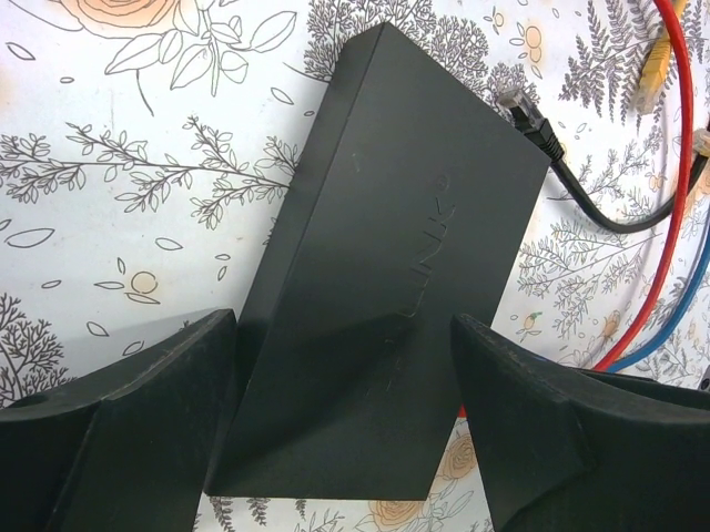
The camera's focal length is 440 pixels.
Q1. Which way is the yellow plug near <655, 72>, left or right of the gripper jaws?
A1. right

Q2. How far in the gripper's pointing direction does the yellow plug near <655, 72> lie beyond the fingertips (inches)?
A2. about 6.6 inches

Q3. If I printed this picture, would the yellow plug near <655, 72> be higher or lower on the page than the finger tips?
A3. higher

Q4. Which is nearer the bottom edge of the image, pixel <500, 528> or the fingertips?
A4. pixel <500, 528>

